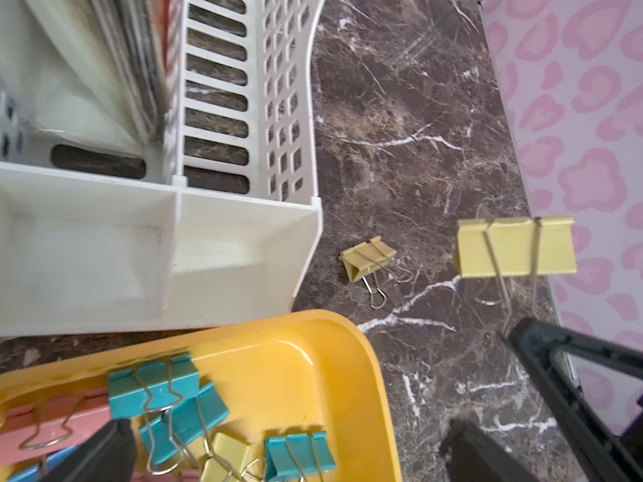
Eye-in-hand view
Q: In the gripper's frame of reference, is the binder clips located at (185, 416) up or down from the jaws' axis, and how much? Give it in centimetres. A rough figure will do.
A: 9 centimetres down.
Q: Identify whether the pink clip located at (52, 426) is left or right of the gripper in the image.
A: Left.
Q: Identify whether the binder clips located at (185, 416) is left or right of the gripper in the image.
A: Left.
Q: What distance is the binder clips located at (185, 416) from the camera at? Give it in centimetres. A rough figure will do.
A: 21 centimetres.
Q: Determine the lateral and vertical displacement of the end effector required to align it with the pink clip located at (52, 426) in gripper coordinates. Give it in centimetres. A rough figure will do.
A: 12 centimetres left, then 6 centimetres down.
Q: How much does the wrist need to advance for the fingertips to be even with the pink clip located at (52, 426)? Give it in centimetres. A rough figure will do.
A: 5 centimetres.
